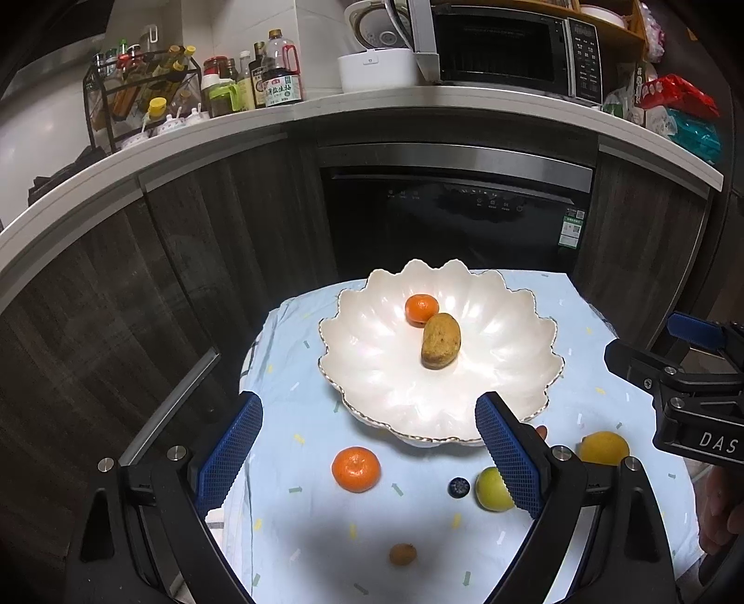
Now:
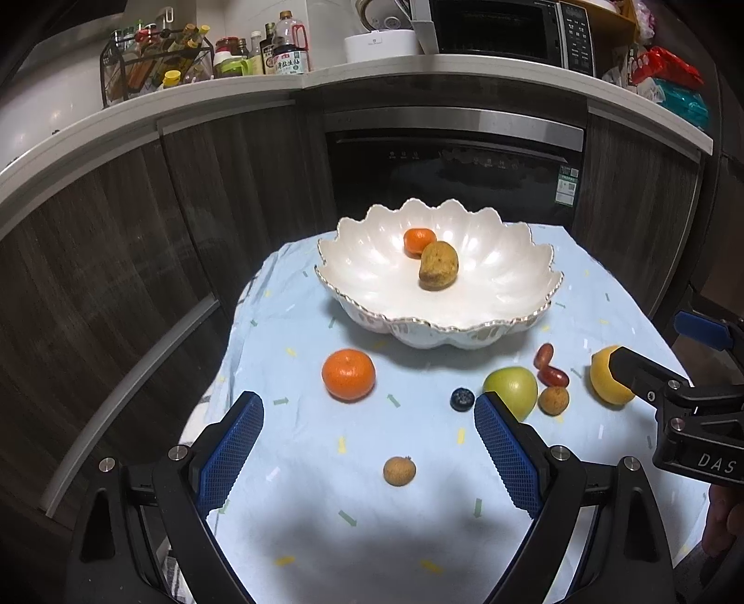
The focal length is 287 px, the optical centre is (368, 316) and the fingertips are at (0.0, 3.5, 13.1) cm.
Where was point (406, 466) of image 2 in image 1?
[408, 550]
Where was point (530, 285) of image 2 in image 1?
[531, 363]
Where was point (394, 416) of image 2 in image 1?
[398, 505]
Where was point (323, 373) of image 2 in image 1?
[333, 469]
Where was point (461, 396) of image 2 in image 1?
[457, 486]
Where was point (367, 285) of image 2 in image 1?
[371, 364]
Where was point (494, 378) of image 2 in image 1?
[487, 478]
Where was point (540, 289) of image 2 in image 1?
[540, 372]
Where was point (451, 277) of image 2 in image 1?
[453, 356]
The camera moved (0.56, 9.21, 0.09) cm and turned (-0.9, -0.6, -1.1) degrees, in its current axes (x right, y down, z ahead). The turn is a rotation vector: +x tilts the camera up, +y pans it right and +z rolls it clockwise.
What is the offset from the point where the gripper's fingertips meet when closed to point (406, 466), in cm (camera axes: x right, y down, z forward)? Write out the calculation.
Same point in image 1: (408, 550)
Lens distortion: too large to triangulate
Depth by eye ≈ 17.9 cm
Right of the camera ≈ 2.6 cm
Down from the camera ≈ 10.4 cm
Offset = (right, down, depth) - fingertips = (2.6, 10.4, 17.9) - (0.0, 3.5, 13.1) = (2.6, 6.9, 4.8) cm
Between the fingers? no
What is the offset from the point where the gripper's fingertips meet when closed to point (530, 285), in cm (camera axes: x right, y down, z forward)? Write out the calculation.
Same point in image 1: (531, 363)
Lens distortion: too large to triangulate
Depth by eye ≈ 30.1 cm
Right of the camera ≈ 19.3 cm
Down from the camera ≈ -3.6 cm
Offset = (right, down, depth) - fingertips = (19.3, -3.6, 30.1) - (0.0, 3.5, 13.1) = (19.3, -7.1, 17.0) cm
Between the fingers? no
